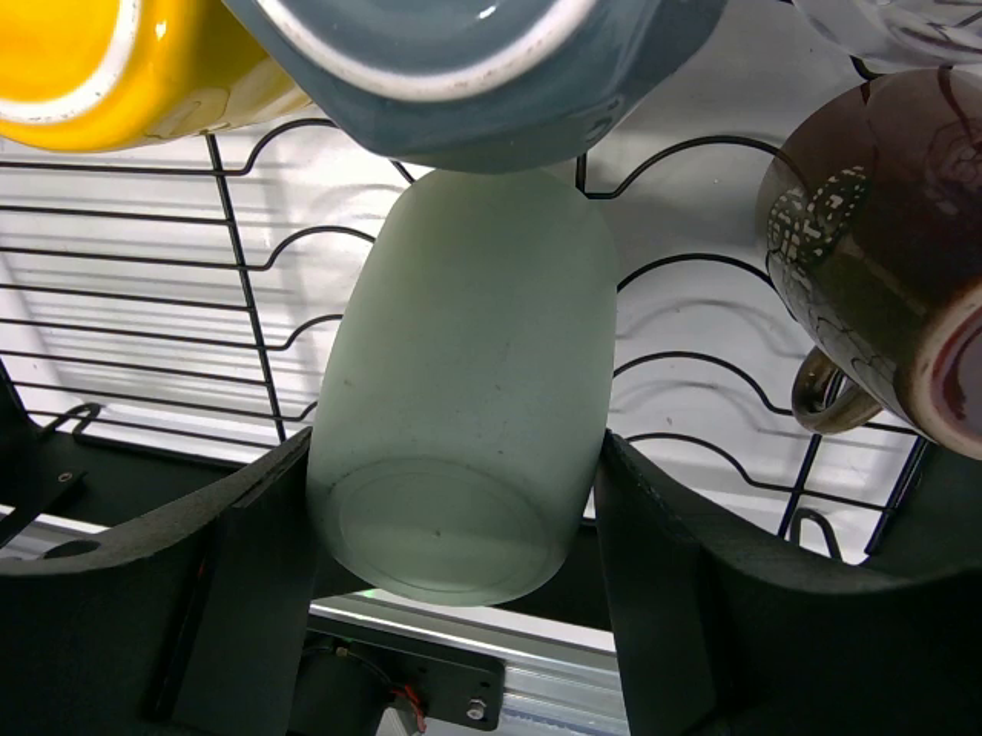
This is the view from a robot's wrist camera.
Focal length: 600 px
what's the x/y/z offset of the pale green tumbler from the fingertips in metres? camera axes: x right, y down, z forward (0.001, -0.011, -0.043)
